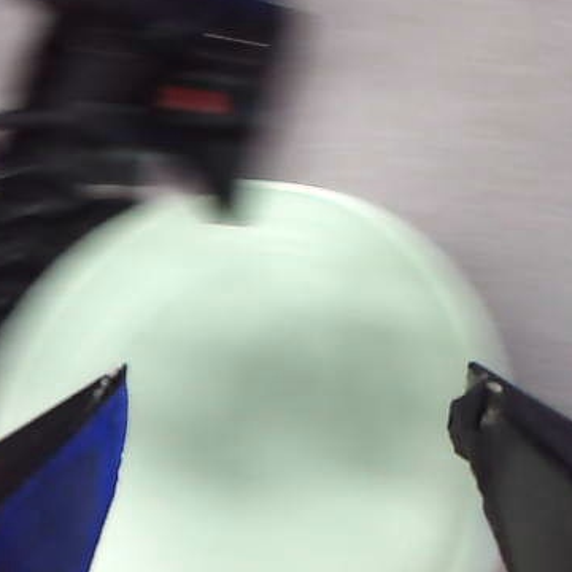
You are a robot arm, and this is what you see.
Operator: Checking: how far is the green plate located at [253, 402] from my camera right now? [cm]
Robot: 32.8 cm
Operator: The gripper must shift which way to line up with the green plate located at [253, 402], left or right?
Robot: Left
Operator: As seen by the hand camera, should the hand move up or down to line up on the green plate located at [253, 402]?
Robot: Down
